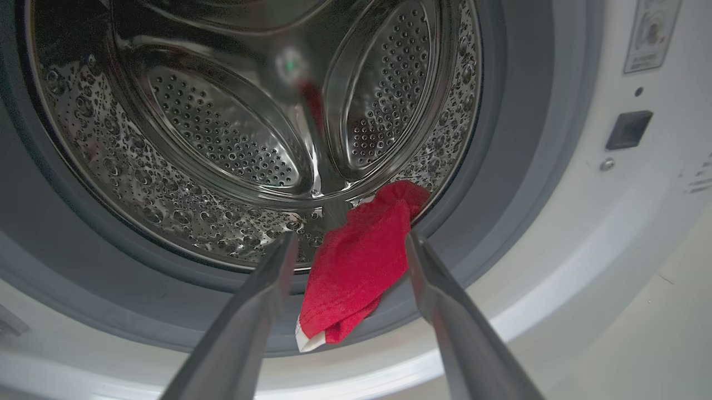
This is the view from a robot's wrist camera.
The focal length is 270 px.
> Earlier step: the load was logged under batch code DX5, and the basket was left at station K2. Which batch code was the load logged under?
The load was logged under batch code DX5.
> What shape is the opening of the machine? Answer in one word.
Round
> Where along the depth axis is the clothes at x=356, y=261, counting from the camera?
~8.9 inches.
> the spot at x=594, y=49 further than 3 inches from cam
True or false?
True.
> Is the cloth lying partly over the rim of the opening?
Yes, the cloth is draped over the lower rim of the opening.
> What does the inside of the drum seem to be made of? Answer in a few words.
Shiny metal, likely stainless steel
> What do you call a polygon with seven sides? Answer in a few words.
A heptagon
